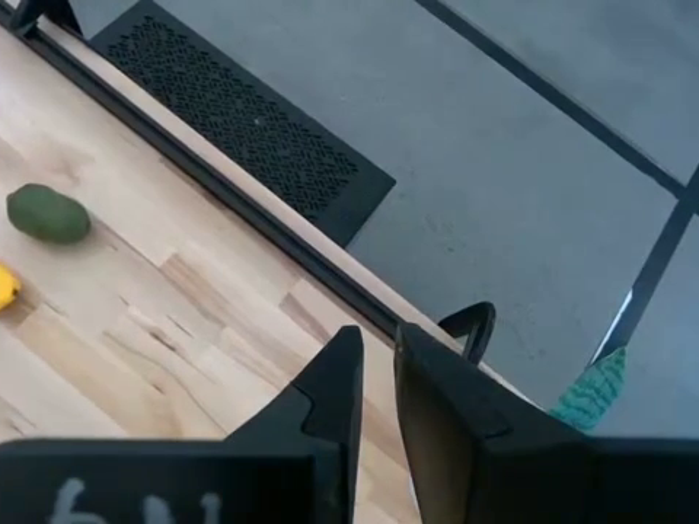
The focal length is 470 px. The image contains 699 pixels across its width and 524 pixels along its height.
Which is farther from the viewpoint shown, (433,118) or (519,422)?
(433,118)

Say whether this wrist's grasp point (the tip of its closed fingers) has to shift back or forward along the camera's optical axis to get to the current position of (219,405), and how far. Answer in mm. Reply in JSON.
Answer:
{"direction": "forward", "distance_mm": 336}

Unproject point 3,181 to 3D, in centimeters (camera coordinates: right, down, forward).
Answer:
(-35.2, -8.2, 46.1)

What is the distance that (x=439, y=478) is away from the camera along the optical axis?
0.247 ft

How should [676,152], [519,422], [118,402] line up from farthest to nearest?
[676,152]
[118,402]
[519,422]

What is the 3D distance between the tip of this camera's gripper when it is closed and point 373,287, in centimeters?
39.4

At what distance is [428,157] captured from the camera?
1.612m

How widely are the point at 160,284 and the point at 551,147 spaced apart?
1641 mm

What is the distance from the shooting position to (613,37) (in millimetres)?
2008

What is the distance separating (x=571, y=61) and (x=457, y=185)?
818 mm

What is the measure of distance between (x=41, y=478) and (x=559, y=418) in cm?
35.0

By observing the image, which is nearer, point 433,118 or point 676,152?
point 433,118

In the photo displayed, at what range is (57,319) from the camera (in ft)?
1.428

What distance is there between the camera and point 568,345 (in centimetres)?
151.6

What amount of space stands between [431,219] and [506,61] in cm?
77.4

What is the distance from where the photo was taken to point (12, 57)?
50.1 centimetres

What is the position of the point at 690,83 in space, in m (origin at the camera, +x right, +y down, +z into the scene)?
(1.448, -0.758, 2.022)

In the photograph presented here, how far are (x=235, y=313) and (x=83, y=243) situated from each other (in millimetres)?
167

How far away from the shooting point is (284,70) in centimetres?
160.2

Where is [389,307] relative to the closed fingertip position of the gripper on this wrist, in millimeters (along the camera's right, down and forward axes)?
(35, 30, 389)

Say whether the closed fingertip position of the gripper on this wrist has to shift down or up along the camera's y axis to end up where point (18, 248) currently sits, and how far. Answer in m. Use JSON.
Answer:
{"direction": "up", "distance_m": 0.032}

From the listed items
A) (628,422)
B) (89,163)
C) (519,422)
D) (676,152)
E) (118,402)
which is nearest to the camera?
(519,422)

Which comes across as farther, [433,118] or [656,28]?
[656,28]

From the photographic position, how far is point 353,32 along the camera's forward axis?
171.6 centimetres

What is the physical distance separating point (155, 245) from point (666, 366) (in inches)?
66.93

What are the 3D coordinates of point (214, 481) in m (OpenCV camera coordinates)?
(-0.010, 0.016, 0.033)

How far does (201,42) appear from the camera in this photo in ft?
2.895
